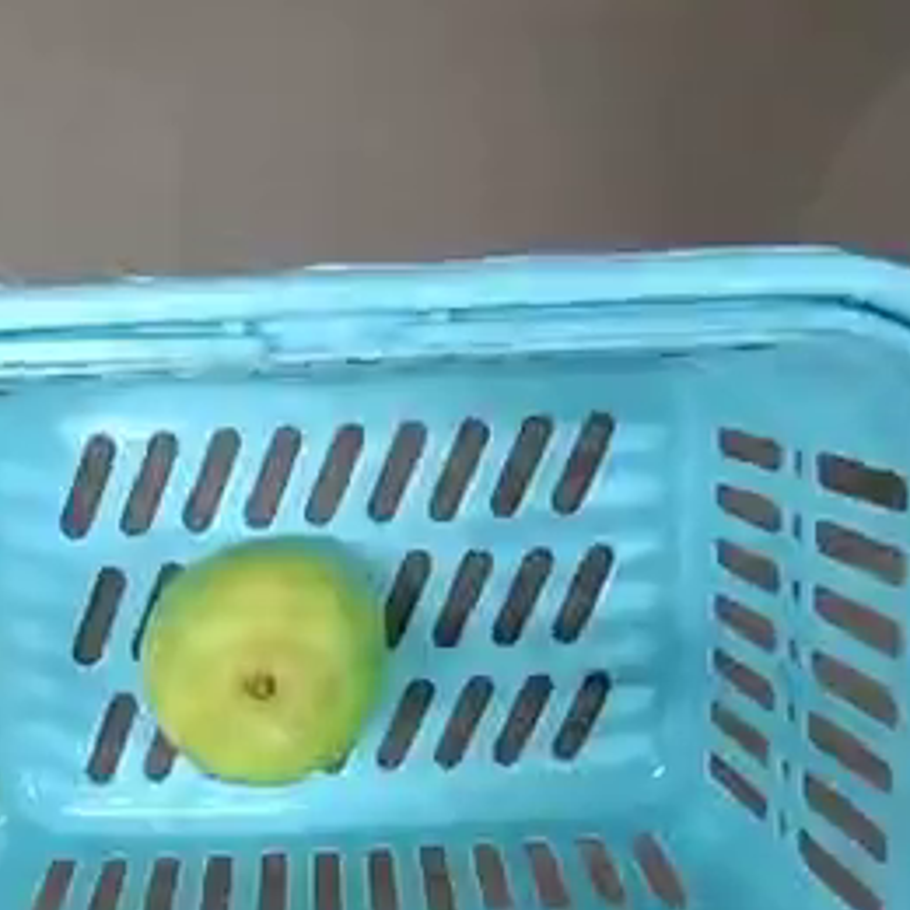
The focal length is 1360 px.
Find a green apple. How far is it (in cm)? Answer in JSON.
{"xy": [260, 649], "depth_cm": 42.9}
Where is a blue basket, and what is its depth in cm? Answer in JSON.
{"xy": [698, 512], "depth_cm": 47.8}
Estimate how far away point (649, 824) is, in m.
0.501
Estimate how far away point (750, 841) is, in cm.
45.0
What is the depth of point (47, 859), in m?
0.496
